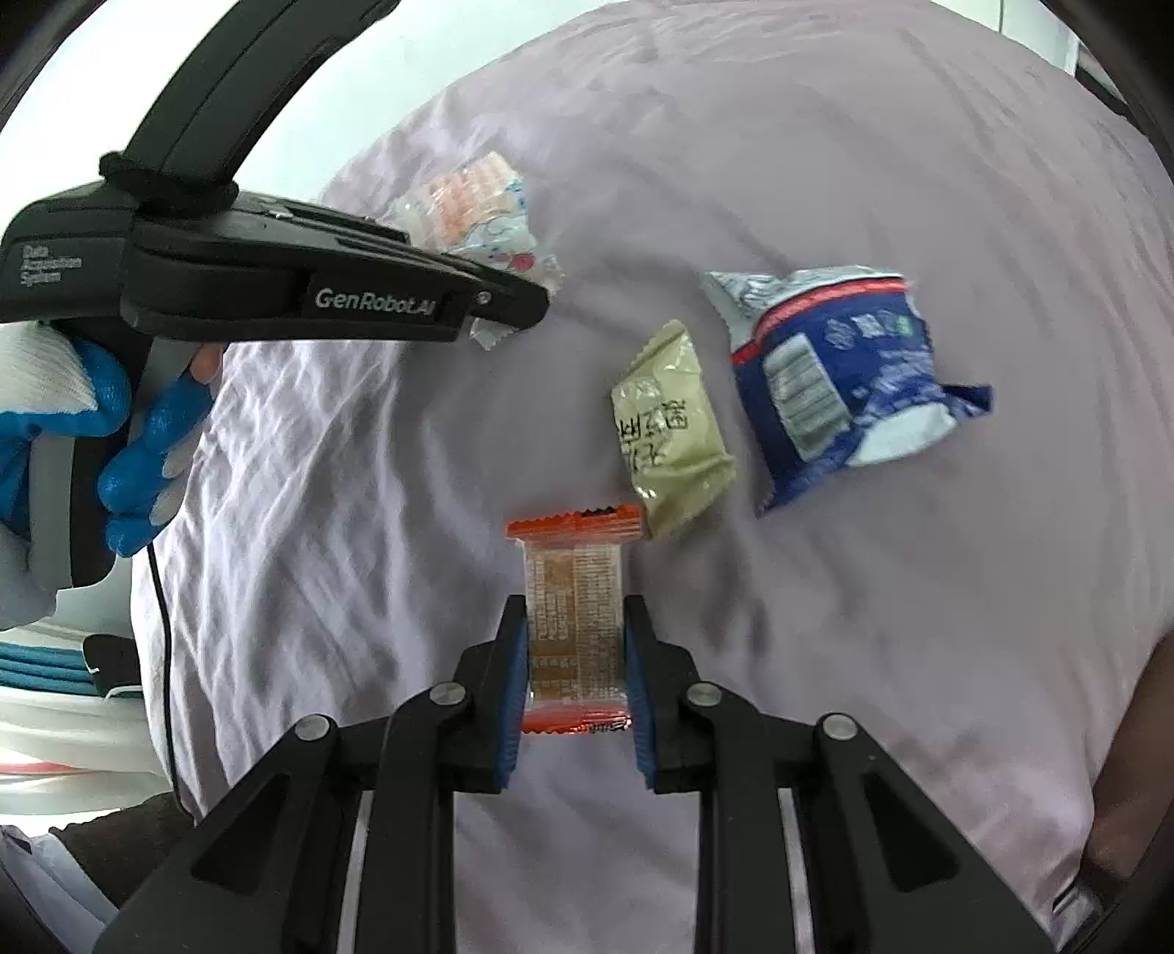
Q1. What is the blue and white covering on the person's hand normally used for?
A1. Protecting the hand

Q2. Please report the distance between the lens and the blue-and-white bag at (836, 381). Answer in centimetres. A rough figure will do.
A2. 10

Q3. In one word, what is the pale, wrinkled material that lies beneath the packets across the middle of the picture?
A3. Cloth

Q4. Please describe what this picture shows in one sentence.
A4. A black gripper holds a small wrapped item above a pale, wrinkled cloth on which other packets lie, while a gloved hand operates a second black gripping device on the left.

